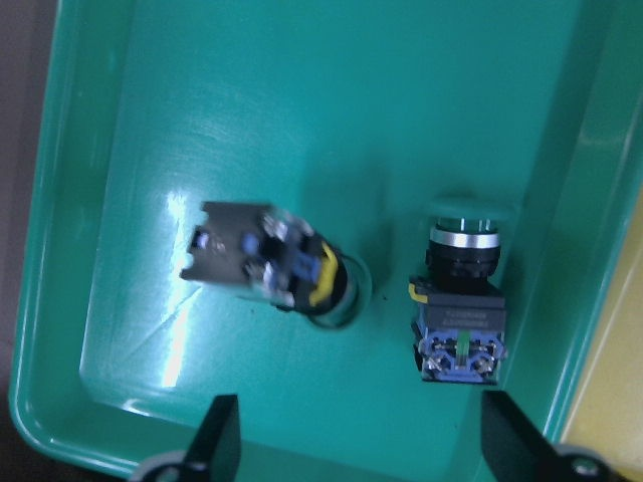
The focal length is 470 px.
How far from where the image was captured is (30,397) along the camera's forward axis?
0.731 feet

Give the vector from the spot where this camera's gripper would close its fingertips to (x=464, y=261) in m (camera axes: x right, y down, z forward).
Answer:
(0.046, -0.049, 0.033)

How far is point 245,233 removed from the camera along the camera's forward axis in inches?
6.00

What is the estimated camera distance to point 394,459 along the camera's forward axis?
0.779 ft

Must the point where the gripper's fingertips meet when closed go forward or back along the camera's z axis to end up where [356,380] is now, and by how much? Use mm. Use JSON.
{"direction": "forward", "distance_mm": 73}

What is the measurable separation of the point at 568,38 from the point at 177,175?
0.186m

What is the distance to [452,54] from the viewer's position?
0.682 feet

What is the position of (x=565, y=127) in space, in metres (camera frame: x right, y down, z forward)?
(0.108, -0.051, 0.208)

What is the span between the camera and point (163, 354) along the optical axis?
23.6 centimetres

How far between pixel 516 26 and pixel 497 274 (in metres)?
0.112

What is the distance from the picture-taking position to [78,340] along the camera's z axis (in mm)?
234

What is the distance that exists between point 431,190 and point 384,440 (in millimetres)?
128

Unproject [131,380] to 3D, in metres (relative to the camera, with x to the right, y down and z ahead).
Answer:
(-0.098, 0.071, 0.239)

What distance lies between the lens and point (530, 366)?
0.215 m

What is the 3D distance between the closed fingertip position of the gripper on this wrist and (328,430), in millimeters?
87

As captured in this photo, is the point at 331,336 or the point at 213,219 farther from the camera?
the point at 331,336

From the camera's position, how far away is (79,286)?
227 millimetres

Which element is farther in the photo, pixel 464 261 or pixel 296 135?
pixel 296 135

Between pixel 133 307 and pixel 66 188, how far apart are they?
0.213 ft

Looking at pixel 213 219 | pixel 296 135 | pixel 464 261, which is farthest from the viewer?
pixel 296 135

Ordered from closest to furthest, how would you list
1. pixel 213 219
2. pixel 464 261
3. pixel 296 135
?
1. pixel 213 219
2. pixel 464 261
3. pixel 296 135

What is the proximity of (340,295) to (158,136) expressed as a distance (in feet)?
0.371

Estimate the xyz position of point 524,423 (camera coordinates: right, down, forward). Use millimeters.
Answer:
(55, 50, 128)

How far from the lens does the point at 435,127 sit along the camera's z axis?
0.213m

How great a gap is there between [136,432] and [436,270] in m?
0.169

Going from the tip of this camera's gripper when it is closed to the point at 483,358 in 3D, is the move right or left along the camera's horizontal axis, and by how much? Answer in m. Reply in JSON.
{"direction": "right", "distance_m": 0.057}

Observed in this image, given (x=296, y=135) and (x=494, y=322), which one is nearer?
(x=494, y=322)
